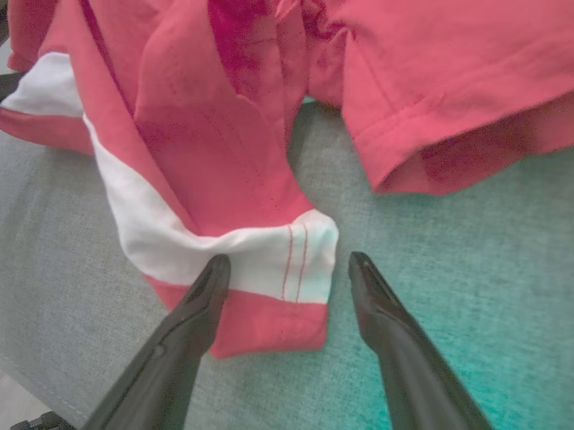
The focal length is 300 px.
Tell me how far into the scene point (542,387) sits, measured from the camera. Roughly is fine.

Close to 81 mm.

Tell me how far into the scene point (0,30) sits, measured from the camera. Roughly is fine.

1589 mm, roughly.

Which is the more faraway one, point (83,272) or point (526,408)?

That would be point (83,272).

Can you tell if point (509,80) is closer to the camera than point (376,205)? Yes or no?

yes

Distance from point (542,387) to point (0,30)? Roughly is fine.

Somewhere around 2485 mm.

